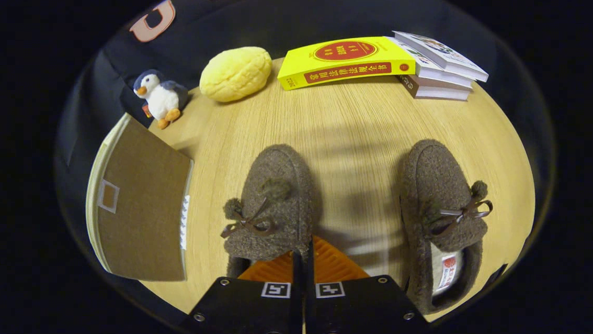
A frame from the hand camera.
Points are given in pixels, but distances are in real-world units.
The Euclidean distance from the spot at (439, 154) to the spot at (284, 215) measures 16.5 cm.
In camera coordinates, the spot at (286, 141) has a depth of 25.7 cm.
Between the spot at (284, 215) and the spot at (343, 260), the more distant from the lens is the spot at (284, 215).
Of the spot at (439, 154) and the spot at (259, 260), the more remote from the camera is the spot at (439, 154).
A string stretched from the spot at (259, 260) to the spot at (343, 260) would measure 5.8 cm.
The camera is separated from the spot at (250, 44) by 41.6 cm.
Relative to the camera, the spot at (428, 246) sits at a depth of 10.2 cm.
